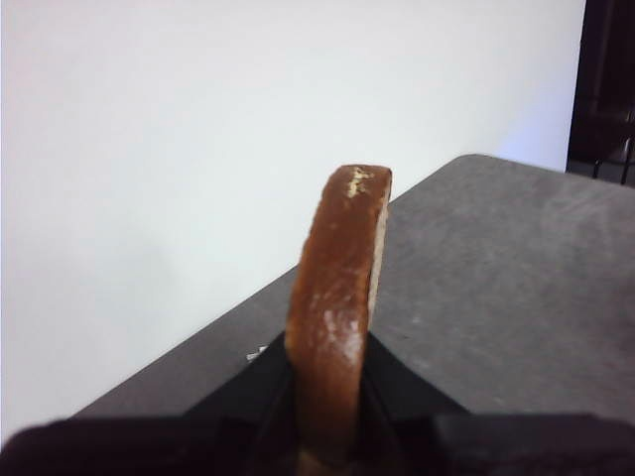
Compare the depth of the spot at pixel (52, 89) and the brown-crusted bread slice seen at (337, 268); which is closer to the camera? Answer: The brown-crusted bread slice seen at (337, 268)
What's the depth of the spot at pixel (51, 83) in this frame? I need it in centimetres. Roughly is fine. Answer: 52 cm
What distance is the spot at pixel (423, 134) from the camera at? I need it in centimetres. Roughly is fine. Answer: 105 cm
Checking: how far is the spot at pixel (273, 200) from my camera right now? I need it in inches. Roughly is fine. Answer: 32 in
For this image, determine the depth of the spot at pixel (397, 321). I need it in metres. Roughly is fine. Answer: 0.75 m
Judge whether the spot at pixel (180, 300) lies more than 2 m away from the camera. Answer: No
